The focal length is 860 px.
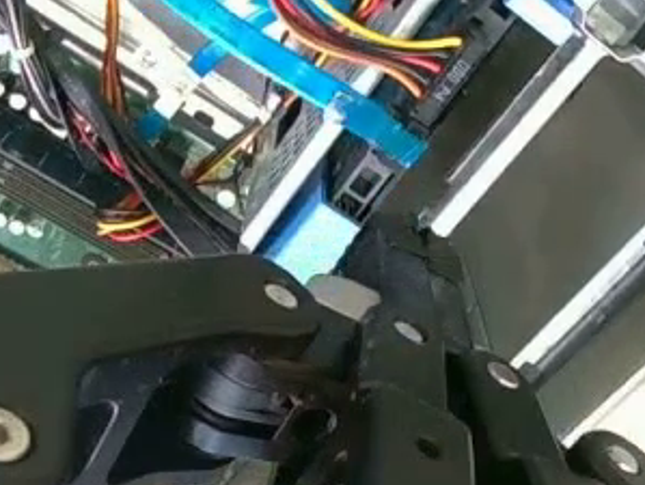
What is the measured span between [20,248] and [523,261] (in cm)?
22.4

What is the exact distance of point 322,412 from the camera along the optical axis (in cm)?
10.7

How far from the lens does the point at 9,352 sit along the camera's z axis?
79 mm

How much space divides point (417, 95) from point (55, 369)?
0.144 metres

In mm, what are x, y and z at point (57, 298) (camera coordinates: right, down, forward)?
(-28, 6, 90)

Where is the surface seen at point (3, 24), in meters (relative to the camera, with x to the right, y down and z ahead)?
(-0.101, -0.069, 0.281)

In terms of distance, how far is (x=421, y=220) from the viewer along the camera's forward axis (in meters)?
0.231

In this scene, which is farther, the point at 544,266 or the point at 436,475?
the point at 544,266

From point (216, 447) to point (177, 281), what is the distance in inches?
0.85

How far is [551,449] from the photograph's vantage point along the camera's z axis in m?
0.113

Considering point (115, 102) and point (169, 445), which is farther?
point (115, 102)

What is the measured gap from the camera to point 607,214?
267 mm

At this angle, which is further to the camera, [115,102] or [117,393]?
[115,102]

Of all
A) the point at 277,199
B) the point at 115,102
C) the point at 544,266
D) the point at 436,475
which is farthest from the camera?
the point at 115,102

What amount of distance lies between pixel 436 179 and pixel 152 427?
0.137 meters

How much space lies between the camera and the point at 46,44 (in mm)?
293

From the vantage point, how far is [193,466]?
0.353 ft

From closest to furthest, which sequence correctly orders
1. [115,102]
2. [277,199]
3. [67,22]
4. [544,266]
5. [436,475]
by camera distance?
[436,475]
[277,199]
[544,266]
[115,102]
[67,22]

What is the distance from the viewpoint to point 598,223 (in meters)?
0.269

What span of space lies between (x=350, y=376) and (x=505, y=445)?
2.2cm

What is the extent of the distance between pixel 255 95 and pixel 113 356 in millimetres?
291

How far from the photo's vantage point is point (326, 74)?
0.212 meters

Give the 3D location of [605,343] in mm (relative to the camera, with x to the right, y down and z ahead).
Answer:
(75, 27, 224)
